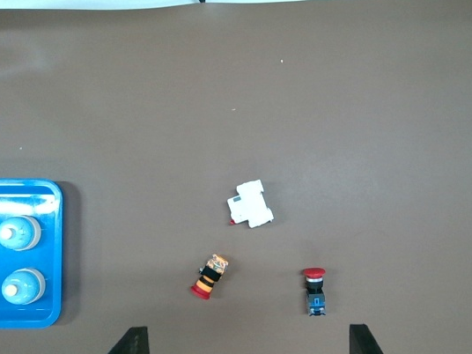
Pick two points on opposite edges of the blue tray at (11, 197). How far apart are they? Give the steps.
Physical size ≈ 26.0 cm
Opposite edges: (25, 180), (25, 328)
Apparent size = 328 - 180 = 148 px
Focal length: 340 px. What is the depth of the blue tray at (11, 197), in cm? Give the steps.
Distance from the camera = focal length * physical size / apparent size = 340 * 26.0 / 148 = 59.7 cm
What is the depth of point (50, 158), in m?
0.63
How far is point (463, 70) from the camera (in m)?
0.63
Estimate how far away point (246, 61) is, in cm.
63.1
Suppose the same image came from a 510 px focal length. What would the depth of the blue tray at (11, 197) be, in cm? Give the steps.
Distance from the camera = focal length * physical size / apparent size = 510 * 26.0 / 148 = 89.6 cm
